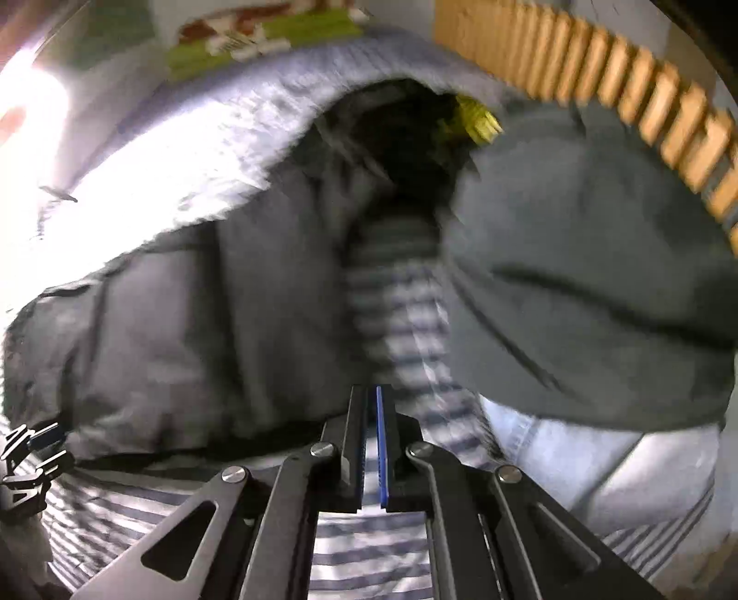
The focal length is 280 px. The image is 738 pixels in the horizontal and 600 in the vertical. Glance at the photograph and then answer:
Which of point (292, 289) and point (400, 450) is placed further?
point (292, 289)

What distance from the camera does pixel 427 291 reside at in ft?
0.636

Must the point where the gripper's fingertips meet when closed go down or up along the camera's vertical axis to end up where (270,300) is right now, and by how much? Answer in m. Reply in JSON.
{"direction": "up", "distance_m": 0.047}

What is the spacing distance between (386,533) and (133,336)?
24.5 centimetres

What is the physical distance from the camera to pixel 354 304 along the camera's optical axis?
0.631ft

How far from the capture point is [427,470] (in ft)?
0.224

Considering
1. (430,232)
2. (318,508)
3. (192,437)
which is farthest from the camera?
(430,232)

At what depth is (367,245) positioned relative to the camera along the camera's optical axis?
211mm

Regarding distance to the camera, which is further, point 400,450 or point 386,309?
point 386,309

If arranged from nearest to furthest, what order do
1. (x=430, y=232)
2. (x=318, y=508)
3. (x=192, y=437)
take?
(x=318, y=508) → (x=192, y=437) → (x=430, y=232)

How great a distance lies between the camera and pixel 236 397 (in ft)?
0.568

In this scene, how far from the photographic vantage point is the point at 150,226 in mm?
254

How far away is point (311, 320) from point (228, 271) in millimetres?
85

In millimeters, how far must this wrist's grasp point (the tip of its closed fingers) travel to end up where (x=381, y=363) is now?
50

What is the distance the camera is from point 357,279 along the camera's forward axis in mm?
199

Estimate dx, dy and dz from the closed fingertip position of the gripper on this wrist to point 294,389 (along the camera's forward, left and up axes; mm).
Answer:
(47, 50, -13)

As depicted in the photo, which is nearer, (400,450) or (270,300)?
(400,450)

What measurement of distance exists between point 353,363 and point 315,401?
1.38 inches

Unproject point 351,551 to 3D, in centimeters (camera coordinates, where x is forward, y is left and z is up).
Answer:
(12.9, 1.1, -14.8)

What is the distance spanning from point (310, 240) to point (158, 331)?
14.3cm

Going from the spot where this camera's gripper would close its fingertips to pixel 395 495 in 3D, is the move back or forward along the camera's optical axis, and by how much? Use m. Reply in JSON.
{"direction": "back", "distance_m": 0.067}

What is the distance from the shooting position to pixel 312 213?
0.710 ft

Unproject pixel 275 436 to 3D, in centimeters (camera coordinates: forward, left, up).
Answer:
(16.9, 6.3, -8.2)

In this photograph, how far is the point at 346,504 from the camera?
0.063m

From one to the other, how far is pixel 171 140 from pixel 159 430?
0.519 m

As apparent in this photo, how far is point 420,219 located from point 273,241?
0.393ft

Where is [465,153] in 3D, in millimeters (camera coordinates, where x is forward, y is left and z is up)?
(229, -94, 158)
